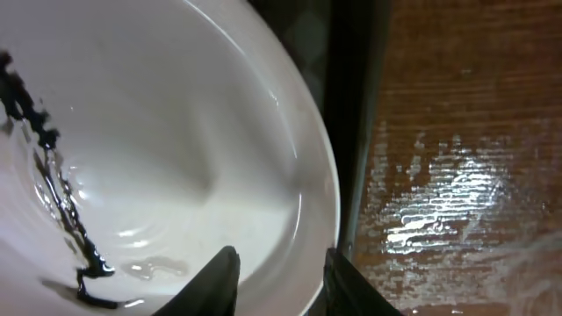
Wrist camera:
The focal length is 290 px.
Input: I need to line up with the plate at pixel (176, 132). How far sideways? No need to be exact. Say it as you would aloud.
Output: four centimetres left
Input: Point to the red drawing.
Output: red drawing not found
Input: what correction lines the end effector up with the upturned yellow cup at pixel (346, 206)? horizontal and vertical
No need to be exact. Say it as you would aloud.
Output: not visible
